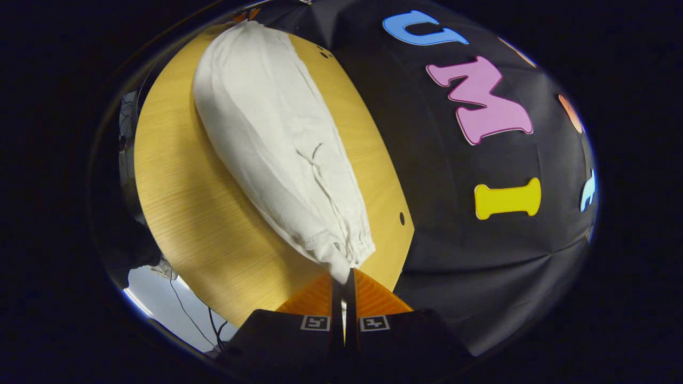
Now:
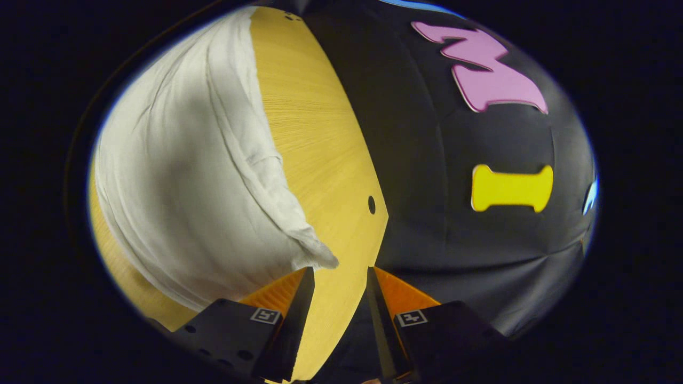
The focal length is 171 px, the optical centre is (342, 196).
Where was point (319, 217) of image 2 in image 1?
[372, 222]
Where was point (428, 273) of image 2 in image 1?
[447, 274]
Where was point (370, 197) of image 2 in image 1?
[401, 213]
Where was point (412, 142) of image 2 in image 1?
[429, 170]
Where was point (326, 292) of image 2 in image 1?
[376, 271]
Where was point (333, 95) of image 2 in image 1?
[371, 138]
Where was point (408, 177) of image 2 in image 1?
[428, 197]
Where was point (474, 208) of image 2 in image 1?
[478, 217]
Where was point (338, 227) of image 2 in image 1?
[382, 230]
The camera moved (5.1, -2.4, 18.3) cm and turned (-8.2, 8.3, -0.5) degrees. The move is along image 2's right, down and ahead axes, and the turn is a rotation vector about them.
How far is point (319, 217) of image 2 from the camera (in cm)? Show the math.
In image 1: (372, 222)
Lens distortion: small
Without the rotation = (372, 222) rotated by (8.2, -8.3, 0.5) degrees = (347, 197)
Parallax in x = 347 - 319 = 28 px
Pixels from centre = 347 - 342 = 5 px
Depth = (focal length · move right - pixels from centre · move ahead) / parallax = (171 · 5.1 - 5 · 18.3) / 28 = (872.1 - 91.5) / 28 = 780.6 / 28 = 27.9 cm
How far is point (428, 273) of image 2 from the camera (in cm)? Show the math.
In image 1: (447, 274)
Lens distortion: too large to triangulate
Depth ≈ 57.0 cm
